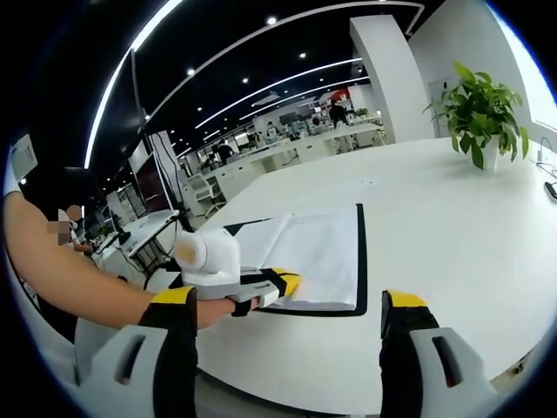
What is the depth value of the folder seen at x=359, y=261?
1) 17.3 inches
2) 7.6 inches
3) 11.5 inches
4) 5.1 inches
3)

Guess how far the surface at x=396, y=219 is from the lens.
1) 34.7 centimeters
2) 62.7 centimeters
1)

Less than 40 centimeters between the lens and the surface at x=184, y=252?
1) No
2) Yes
2)

